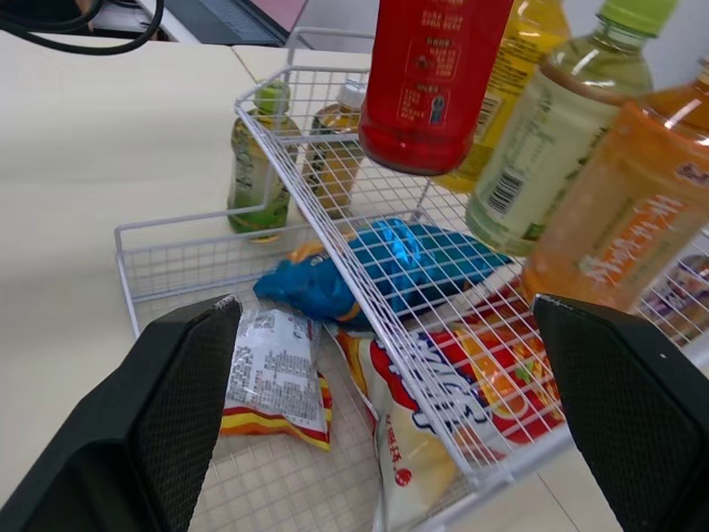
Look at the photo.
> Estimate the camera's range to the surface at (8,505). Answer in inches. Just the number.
2.1
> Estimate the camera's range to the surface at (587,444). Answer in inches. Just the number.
3.2
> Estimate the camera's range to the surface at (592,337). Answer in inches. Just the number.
3.1
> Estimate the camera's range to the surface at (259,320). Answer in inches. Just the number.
12.9
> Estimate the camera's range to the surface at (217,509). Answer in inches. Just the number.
11.0
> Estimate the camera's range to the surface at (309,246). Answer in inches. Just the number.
14.3
